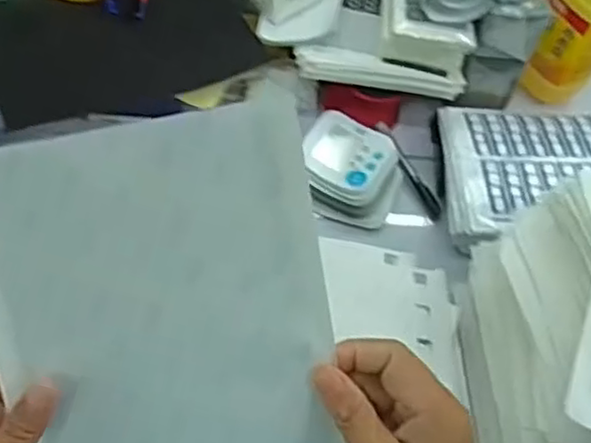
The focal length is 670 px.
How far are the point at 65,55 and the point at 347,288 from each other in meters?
0.42

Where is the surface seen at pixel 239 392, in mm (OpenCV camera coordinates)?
(-31, 91, 353)

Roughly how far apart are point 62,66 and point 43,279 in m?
0.50

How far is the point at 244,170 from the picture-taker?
0.32 metres

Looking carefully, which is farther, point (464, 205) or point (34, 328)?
point (464, 205)

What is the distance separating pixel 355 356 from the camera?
35.7 cm

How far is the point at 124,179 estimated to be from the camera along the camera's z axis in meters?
0.31

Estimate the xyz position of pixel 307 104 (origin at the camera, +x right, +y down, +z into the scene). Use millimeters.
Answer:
(13, -149, 850)

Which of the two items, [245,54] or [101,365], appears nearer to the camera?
[101,365]

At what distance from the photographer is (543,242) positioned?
0.62 m

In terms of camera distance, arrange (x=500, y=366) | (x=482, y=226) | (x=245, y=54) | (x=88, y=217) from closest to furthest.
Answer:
1. (x=88, y=217)
2. (x=500, y=366)
3. (x=482, y=226)
4. (x=245, y=54)

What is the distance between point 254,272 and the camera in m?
0.34

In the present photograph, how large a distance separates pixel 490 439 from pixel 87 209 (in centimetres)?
47.5

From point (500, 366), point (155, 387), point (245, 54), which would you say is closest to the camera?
point (155, 387)

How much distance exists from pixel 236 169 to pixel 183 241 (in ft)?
0.14

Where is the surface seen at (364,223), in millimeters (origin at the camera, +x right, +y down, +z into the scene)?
(77, 2, 773)

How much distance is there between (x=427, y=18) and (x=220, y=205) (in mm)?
501

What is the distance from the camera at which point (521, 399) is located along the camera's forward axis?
59.9cm

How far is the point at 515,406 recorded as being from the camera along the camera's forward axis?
1.978 feet

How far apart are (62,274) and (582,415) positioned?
393 millimetres

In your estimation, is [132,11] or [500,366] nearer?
[500,366]

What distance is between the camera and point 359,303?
67.4 cm

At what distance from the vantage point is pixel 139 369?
1.119ft
